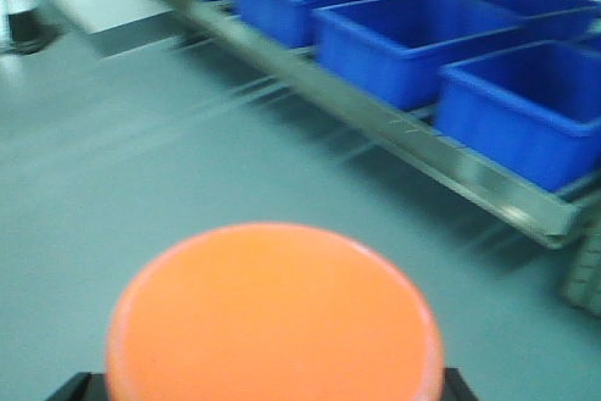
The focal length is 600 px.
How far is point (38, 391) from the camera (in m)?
1.368
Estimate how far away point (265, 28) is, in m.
1.842
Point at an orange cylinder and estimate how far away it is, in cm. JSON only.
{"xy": [273, 376], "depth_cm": 8.9}
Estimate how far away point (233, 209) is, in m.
1.804
